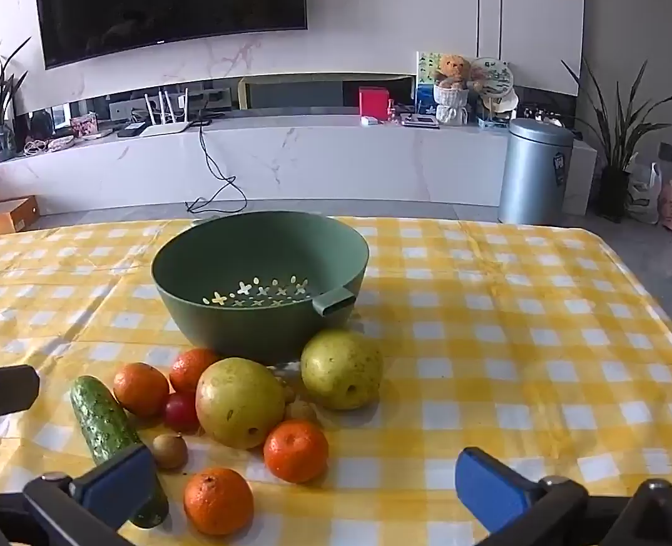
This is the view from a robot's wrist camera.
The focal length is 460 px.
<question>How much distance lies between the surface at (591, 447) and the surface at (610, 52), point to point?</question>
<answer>2.1 metres</answer>
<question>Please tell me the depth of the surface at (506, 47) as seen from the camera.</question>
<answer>1.8 metres</answer>
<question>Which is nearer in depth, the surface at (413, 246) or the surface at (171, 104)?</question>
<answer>The surface at (413, 246)</answer>
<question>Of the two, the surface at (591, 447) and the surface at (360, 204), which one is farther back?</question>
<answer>The surface at (360, 204)</answer>
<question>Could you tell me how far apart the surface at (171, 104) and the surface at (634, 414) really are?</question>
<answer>2.0 metres</answer>
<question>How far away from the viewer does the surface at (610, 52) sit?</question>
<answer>1.7 metres</answer>
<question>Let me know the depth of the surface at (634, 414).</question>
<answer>0.3 metres</answer>
